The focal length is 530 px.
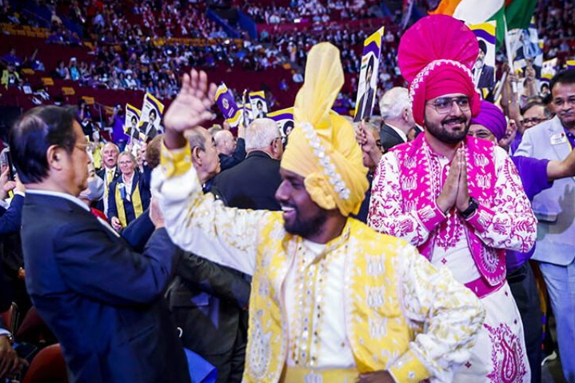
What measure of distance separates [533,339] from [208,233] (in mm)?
2039

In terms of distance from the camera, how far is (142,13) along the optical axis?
2734 cm

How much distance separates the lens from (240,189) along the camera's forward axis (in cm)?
362

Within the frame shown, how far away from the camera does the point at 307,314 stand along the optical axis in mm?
1732

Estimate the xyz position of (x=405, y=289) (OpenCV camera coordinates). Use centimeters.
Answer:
(38, 32, 170)

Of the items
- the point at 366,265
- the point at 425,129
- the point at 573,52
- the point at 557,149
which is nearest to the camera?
the point at 366,265

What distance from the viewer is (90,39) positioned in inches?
941

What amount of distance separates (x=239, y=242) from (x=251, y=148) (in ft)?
7.05

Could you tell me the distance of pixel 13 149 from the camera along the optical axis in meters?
2.08

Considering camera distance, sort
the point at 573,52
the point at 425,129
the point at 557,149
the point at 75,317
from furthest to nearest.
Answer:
the point at 573,52, the point at 557,149, the point at 425,129, the point at 75,317

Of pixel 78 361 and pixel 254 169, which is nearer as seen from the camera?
pixel 78 361

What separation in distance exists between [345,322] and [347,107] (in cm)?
2238

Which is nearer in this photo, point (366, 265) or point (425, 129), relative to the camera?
point (366, 265)

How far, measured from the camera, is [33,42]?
66.3ft

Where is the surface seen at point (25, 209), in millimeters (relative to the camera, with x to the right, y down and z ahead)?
(-977, 68, 2060)

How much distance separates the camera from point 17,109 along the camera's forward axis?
1537 cm

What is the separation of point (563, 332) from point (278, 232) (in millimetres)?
2635

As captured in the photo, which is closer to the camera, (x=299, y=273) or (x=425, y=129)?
(x=299, y=273)

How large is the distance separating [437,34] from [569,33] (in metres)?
26.2

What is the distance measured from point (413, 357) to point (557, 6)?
29.7 meters

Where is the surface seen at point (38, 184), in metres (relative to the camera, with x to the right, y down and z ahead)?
(-0.94, -0.03, 2.08)

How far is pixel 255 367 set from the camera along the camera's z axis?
71.6 inches

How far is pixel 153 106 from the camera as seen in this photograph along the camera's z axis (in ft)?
24.9
